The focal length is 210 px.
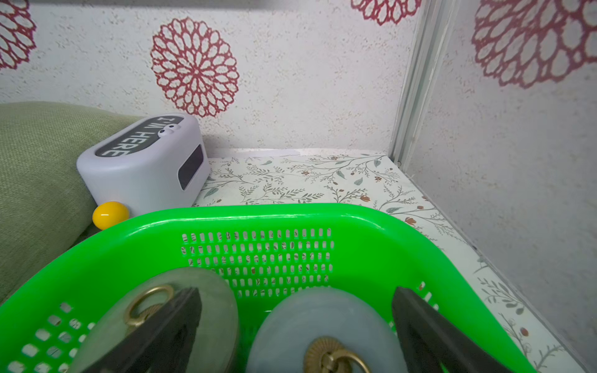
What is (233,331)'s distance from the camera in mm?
121

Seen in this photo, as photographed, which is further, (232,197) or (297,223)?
(232,197)

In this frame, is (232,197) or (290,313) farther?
(232,197)

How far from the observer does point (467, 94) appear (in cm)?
35.1

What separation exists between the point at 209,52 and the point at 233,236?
0.390m

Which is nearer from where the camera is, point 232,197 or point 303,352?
point 303,352

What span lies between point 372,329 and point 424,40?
0.507 metres

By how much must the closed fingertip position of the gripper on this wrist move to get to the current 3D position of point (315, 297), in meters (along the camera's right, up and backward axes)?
(0.011, -0.013, -0.029)

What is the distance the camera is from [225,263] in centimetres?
18.6

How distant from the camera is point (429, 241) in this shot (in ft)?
0.500

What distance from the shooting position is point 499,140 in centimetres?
29.9

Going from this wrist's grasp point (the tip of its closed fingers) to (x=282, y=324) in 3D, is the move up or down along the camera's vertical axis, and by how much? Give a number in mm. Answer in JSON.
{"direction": "down", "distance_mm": 21}

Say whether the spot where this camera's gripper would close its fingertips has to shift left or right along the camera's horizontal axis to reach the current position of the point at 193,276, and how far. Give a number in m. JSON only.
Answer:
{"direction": "left", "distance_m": 0.068}

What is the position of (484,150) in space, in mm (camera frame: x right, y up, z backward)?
(292, 46, -322)

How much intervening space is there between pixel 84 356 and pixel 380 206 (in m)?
0.345

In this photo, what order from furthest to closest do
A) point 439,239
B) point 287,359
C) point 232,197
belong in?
point 232,197
point 439,239
point 287,359

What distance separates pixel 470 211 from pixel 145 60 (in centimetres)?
65.5

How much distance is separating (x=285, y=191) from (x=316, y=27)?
12.13 inches

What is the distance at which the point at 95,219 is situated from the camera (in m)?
0.224

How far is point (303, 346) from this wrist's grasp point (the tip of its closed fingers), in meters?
0.026

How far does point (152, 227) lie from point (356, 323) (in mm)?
163

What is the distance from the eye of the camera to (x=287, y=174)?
0.423 m

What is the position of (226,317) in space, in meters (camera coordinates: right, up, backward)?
(-0.041, -0.075, -0.125)

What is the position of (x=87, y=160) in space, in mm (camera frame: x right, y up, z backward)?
(-234, 23, -233)

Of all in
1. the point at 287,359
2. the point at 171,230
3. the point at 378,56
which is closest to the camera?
the point at 287,359

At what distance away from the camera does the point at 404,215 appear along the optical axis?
1.065ft

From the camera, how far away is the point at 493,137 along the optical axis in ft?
1.014
